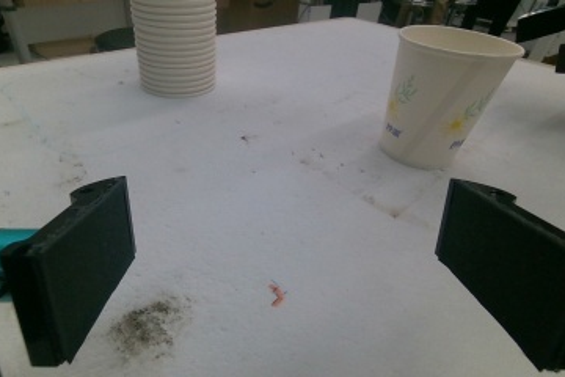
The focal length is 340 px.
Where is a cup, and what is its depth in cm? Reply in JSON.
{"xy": [454, 62], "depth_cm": 19.4}
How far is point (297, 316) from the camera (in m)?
0.142
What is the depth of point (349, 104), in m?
0.324
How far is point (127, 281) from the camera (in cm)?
15.0
